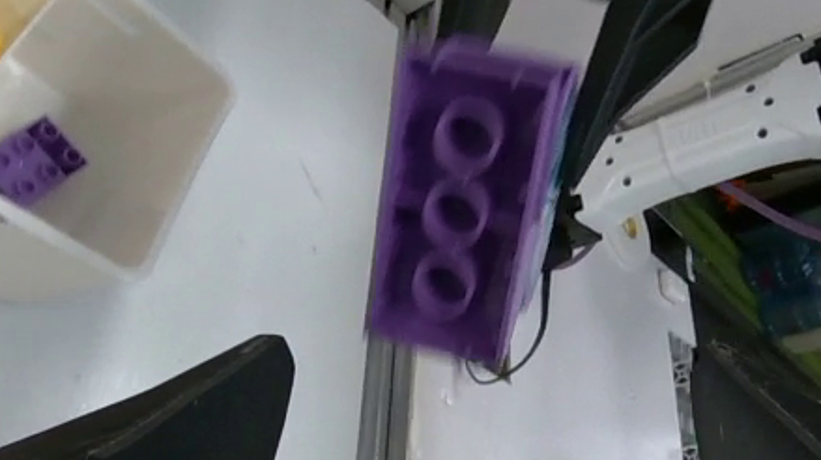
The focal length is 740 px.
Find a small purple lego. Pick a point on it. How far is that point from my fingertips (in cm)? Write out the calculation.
Where the fingertips would meet: pixel (480, 358), depth ≈ 14.9 cm
Small purple lego: pixel (34, 158), depth ≈ 37.2 cm
Forward = object depth − fingertip depth = 37.2 − 14.9 = 22.3 cm
Right of the fingertips ≈ -23.7 cm
Down from the fingertips ≈ -7.7 cm
Distance = √(forward² + right² + down²) = √(22.3² + (-23.7)² + (-7.7)²) = 33.4 cm
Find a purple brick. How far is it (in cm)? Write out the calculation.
Location: (479, 118)
Edge pixels: (439, 349), (492, 52)
Span in the image = √((492 − 439)² + (349 − 52)²) = 302 px
True span ≈ 6.2 cm
Distance from the camera = focal length × true span / span in the image = 740 × 6.2 / 302 = 15.2 cm
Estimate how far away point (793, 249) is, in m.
4.033
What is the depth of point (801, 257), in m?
4.013
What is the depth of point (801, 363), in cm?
441.3
